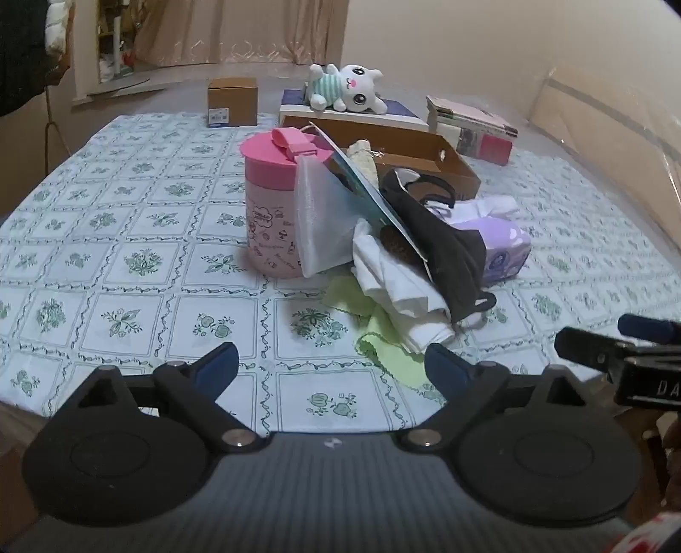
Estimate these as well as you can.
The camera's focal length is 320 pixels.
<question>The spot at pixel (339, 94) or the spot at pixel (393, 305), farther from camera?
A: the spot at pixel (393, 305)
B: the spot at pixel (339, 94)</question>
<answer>B</answer>
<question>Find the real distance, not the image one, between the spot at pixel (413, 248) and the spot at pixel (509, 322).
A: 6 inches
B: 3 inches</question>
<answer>A</answer>
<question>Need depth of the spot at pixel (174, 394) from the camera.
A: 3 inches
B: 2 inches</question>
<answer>A</answer>
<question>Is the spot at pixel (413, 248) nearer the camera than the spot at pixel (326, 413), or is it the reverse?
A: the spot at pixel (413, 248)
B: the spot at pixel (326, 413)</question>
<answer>B</answer>
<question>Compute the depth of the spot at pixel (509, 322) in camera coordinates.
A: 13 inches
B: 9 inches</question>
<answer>A</answer>
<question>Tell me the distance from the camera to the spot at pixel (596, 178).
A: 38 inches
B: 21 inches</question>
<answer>A</answer>
